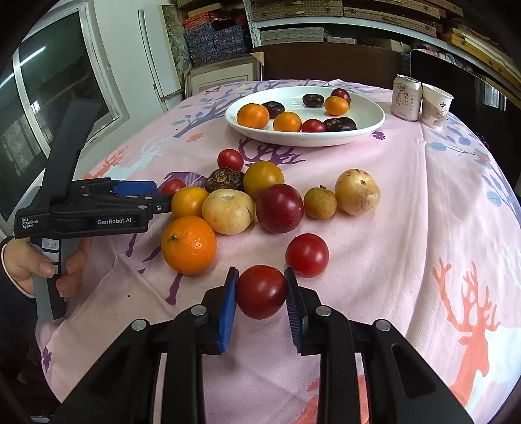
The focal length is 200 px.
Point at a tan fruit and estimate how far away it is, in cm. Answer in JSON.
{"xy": [319, 199], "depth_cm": 15.5}
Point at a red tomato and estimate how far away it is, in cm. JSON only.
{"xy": [261, 286], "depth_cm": 10.2}
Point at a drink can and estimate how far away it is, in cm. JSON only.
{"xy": [406, 103], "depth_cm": 26.0}
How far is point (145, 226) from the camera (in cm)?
13.2
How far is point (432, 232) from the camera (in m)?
0.132
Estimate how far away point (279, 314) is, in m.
0.122
